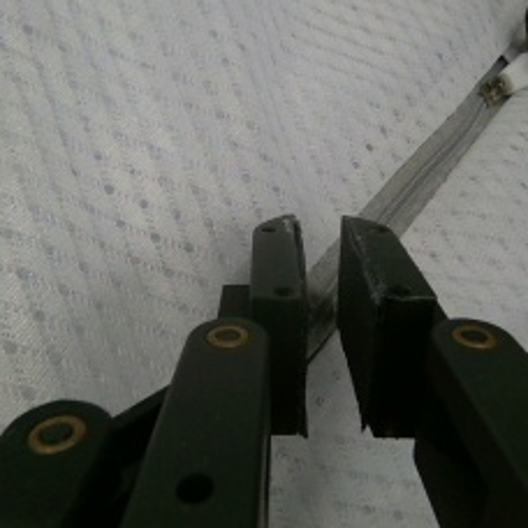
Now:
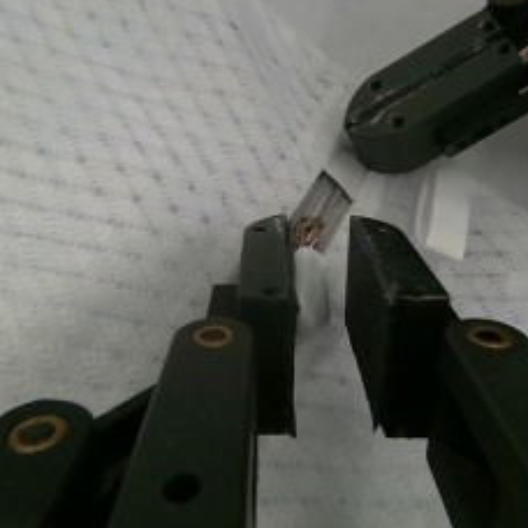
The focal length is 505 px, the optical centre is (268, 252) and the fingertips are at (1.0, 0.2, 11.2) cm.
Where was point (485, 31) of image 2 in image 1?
out of view
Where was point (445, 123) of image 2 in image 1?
out of view
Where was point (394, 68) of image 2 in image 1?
out of view
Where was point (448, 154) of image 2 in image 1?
out of view
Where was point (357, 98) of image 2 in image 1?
out of view
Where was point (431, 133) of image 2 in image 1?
out of view
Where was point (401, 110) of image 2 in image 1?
out of view
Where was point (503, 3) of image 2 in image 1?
out of view
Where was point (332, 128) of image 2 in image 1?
[509, 29]
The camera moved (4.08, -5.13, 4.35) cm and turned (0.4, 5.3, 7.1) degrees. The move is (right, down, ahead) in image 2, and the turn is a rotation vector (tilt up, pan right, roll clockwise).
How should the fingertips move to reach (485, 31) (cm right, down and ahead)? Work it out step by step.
In image 1: out of view, so can't triangulate
Estimated depth: about 11.9 cm
Right of the camera = (x - centre x) * depth / focal length = (485 - 268) * 11.9 / 505 = 5.1 cm
Down from the camera = (y - centre y) * depth / focal length = (31 - 252) * 11.9 / 505 = -5.2 cm
Offset = (right, down, depth) - fingertips = (5.1, -5.2, 11.9) - (1.0, 0.2, 11.2) = (4.1, -5.4, 0.7) cm
Between the fingers? no
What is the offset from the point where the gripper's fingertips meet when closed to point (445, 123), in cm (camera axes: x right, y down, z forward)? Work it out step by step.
In image 1: out of view, so can't triangulate
Estimated depth: about 11.9 cm
Right of the camera = (x - centre x) * depth / focal length = (445 - 268) * 11.9 / 505 = 4.2 cm
Down from the camera = (y - centre y) * depth / focal length = (123 - 252) * 11.9 / 505 = -3.0 cm
Offset = (right, down, depth) - fingertips = (4.2, -3.0, 11.9) - (1.0, 0.2, 11.2) = (3.2, -3.2, 0.7) cm
Between the fingers? no
